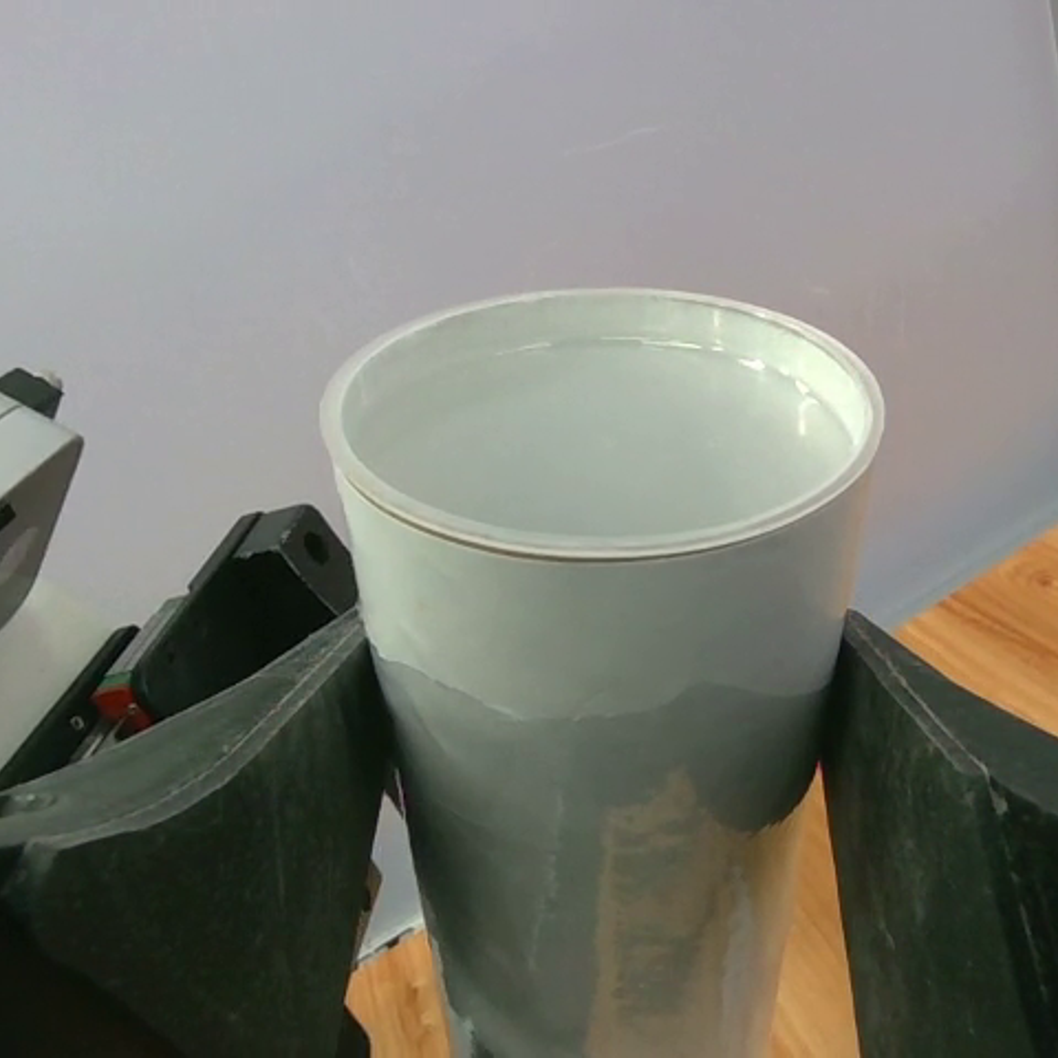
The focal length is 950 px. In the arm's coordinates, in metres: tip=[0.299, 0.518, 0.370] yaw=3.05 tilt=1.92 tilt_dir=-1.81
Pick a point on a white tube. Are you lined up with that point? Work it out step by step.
White tube: at (605, 441)
Where the gripper would land if lowered vertically: (561, 637)
Gap right in the image ≈ 0.019 m
Gap up in the image ≈ 0.003 m
Image right, in the arm's axes = (cos(yaw), sin(yaw)) = (cos(3.05), sin(3.05)) = (-0.996, 0.091)
Image up, in the arm's axes = (-sin(yaw), cos(yaw)) = (-0.091, -0.996)
Move = gap right × image right + gap up × image up = 0.019 × (-0.996, 0.091) + 0.003 × (-0.091, -0.996) = (-0.019, -0.001) m
Target = tip + move = (0.299, 0.518) + (-0.019, -0.001) = (0.280, 0.517) m
Distance to move = √((-0.019)² + (-0.001)²) = 0.019 m
Lined up (within 0.02 m)? 0.019 < 0.02, so yes
